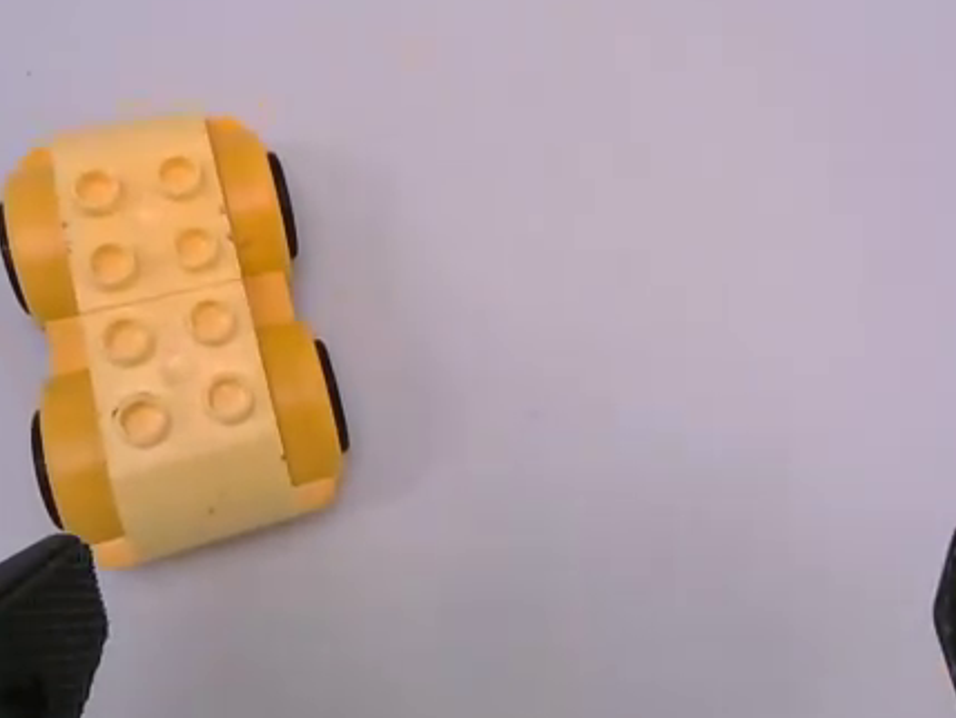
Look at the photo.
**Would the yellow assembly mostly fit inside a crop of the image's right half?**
No

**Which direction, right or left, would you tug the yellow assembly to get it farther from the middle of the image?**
Left

